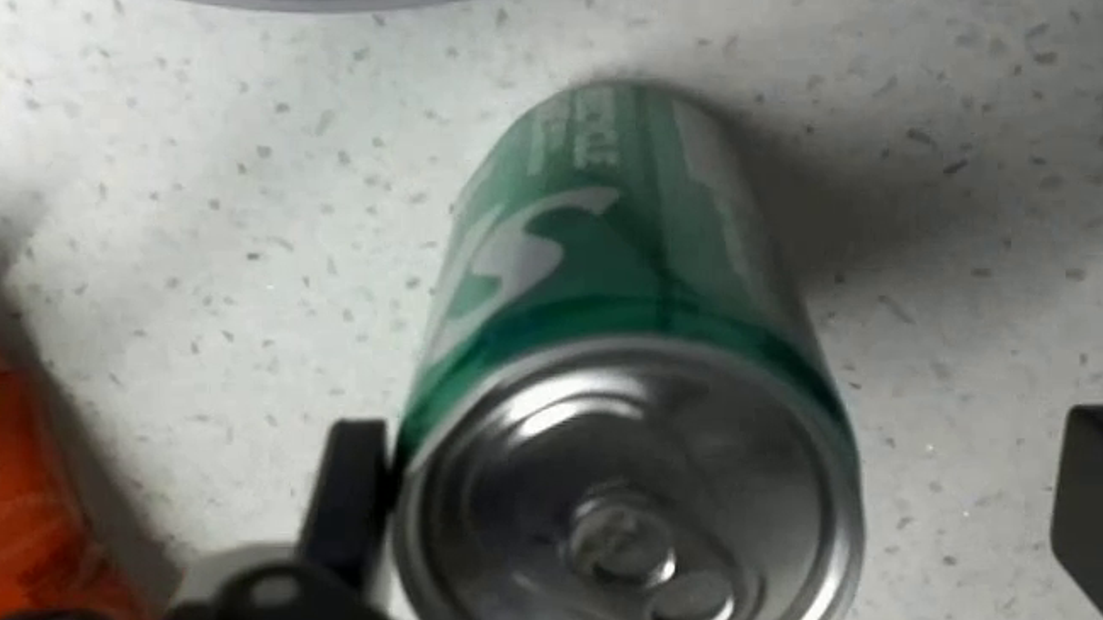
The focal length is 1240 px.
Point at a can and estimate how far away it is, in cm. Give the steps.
Position in the image: (627, 525)
Opposite edges: (423, 349), (856, 459)
Size in pixels = sqrt((856 - 423)**2 + (459 - 349)**2) = 447 px
True size ~ 5.2 cm
Distance = focal length * true size / size in pixels = 1240 * 5.2 / 447 = 14.4 cm
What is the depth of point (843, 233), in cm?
23.4
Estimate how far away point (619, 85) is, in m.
0.221
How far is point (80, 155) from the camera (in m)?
0.242
